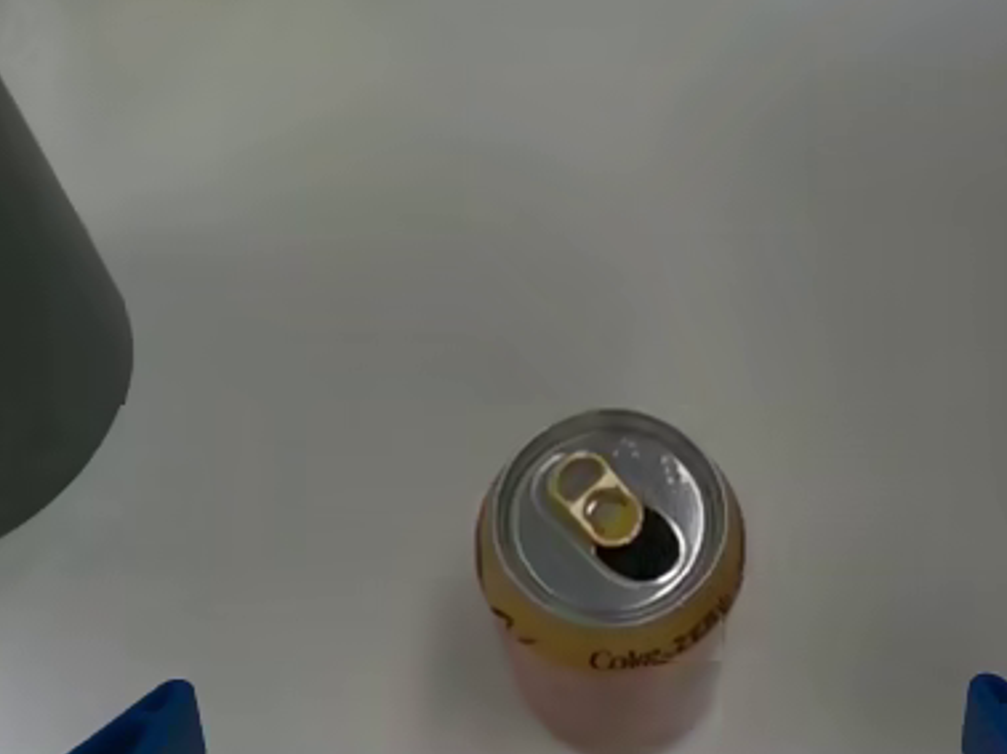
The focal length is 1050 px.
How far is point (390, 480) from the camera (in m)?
0.391
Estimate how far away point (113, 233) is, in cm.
45.7
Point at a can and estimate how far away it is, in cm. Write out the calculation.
Location: (614, 579)
Endpoints: (480, 584), (739, 584)
Span in the image = 739 - 480 = 259 px
Actual span: about 6.1 cm
Depth = focal length * actual span / span in the image = 1050 * 6.1 / 259 = 24.7 cm
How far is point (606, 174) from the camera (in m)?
0.462
